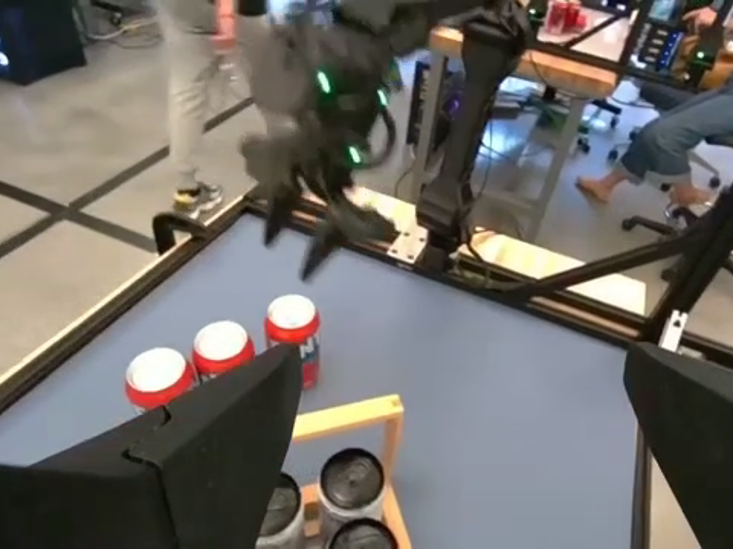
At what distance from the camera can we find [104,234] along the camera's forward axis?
219.4cm

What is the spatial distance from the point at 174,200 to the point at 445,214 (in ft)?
6.381

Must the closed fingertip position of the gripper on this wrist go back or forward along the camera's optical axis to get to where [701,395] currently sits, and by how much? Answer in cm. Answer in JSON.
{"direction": "back", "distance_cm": 3.2}

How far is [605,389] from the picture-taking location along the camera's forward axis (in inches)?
28.02

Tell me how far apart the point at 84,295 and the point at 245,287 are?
1.348 metres

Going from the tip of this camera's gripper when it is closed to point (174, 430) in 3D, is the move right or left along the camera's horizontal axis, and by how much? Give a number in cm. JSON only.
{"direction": "left", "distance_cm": 4.7}

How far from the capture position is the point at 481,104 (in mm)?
661

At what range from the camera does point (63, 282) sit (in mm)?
1943

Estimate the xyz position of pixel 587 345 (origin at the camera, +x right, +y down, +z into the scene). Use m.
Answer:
(0.365, 0.117, 0.782)

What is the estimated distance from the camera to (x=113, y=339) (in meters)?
0.723

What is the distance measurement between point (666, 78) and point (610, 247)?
2.681 ft

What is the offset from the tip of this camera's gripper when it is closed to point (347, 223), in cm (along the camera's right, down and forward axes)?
(-3.8, -6.6, 34.4)

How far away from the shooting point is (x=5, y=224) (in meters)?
2.177

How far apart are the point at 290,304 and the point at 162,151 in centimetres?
248.8

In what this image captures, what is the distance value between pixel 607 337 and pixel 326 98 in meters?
0.622

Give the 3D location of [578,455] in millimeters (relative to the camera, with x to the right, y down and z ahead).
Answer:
(279, 239, 622)

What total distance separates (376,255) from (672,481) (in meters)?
0.828

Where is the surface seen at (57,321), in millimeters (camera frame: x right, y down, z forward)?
(-1048, 160, 1792)

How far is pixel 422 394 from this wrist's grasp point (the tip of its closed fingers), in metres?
0.598

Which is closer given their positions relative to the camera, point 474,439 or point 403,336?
point 474,439

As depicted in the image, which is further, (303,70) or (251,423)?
(303,70)

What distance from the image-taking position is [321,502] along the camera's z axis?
41.1 centimetres

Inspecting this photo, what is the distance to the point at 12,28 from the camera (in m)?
3.049

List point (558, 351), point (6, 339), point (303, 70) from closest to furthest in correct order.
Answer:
point (303, 70) → point (558, 351) → point (6, 339)

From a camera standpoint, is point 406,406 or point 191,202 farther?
point 191,202

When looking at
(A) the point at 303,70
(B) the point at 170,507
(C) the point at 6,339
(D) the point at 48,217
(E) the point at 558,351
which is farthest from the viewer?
(D) the point at 48,217

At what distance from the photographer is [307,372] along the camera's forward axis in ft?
2.163
